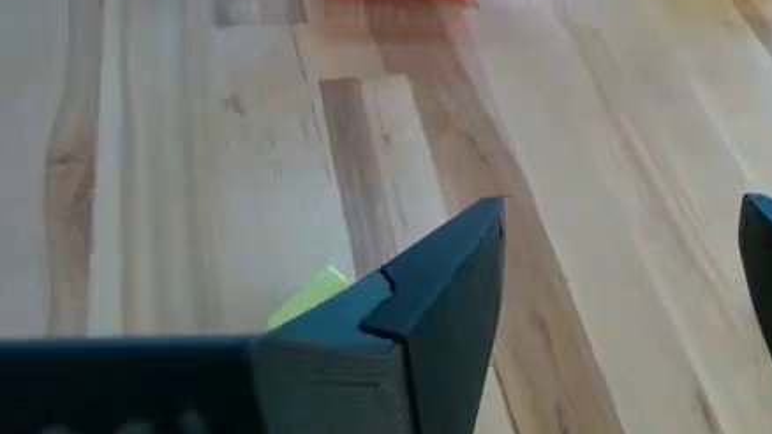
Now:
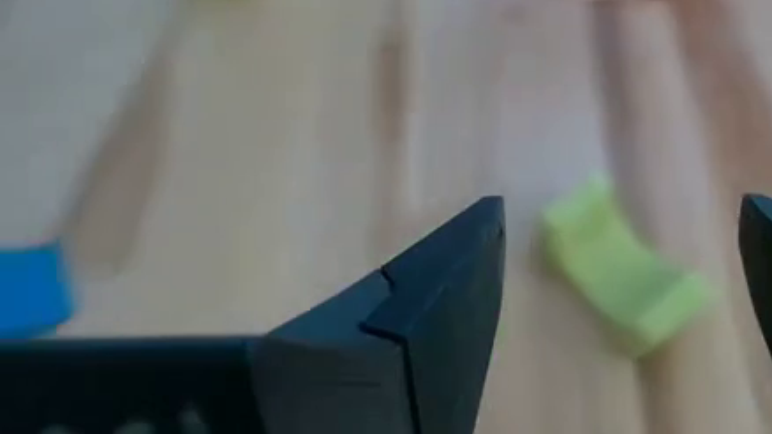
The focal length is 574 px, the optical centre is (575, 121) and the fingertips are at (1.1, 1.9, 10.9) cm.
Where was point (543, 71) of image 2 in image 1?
[271, 159]
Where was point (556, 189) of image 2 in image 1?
[287, 281]
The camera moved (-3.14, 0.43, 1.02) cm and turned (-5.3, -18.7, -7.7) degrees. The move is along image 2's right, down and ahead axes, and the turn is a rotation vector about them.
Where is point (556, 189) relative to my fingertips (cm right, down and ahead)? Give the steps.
Same point in image 1: (287, 281)
Lens distortion: small
With the camera's turn undone = (287, 281) rotated by (5.3, 18.7, 7.7) degrees = (485, 188)
Disparity in x = 485 − 556 = -71 px
Pixels from centre = 485 − 575 = -90 px
Depth = (focal length × move right − pixels from centre × move ahead) ÷ disparity = (574 × (-3.14) − (-90) × 1.02) ÷ (-71) = (-1802.36 − (-91.8)) ÷ (-71) = -1710.56 ÷ (-71) = 24.1 cm
Right of the camera = (x − centre x) × depth ÷ focal length = (556 − 575) × 24.1 ÷ 574 = -0.8 cm
Down from the camera = (y − centre y) × depth ÷ focal length = (189 − 121) × 24.1 ÷ 574 = 2.9 cm
Offset = (right, down, depth) − fingertips = (-0.8, 2.9, 24.1) − (1.1, 1.9, 10.9) = (-1.9, 1.0, 13.2) cm
Between the fingers? no
